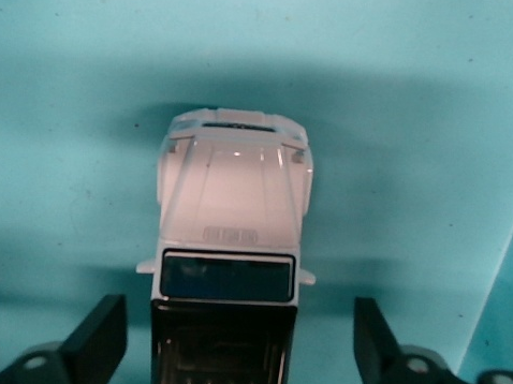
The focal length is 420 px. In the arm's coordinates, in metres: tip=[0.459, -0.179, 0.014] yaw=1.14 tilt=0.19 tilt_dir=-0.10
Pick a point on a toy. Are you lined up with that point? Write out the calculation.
Toy: pixel (236, 168)
Going straight down, the gripper lands at: (243, 310)
Error right in the image ≈ -0.001 m
Error up in the image ≈ 0.066 m
Image right, in the arm's axes = (cos(yaw), sin(yaw)) = (cos(1.14), sin(1.14)) = (0.418, 0.909)
Image up, in the arm's axes = (-sin(yaw), cos(yaw)) = (-0.909, 0.418)
Move = error right × image right + error up × image up = -0.001 × (0.418, 0.909) + 0.066 × (-0.909, 0.418) = (-0.060, 0.027) m
Goal = tip + move = (0.459, -0.179) + (-0.060, 0.027) = (0.399, -0.152) m
Distance to move = √((-0.060)² + 0.027²) = 0.066 m
Lined up (within 0.02 m)? 0.066 ≥ 0.02, so no
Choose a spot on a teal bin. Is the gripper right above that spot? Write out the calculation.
Teal bin: pixel (431, 37)
Going straight down, the gripper lands at: (243, 310)
Error right in the image ≈ 0.071 m
Error up in the image ≈ 0.103 m
Image right, in the arm's axes = (cos(yaw), sin(yaw)) = (cos(1.14), sin(1.14)) = (0.418, 0.909)
Image up, in the arm's axes = (-sin(yaw), cos(yaw)) = (-0.909, 0.418)
Move = error right × image right + error up × image up = 0.071 × (0.418, 0.909) + 0.103 × (-0.909, 0.418) = (-0.064, 0.108) m
Goal = tip + move = (0.459, -0.179) + (-0.064, 0.108) = (0.395, -0.071) m
Distance to move = √((-0.064)² + 0.108²) = 0.126 m
Lined up (within 0.02 m)? 0.126 ≥ 0.02, so no
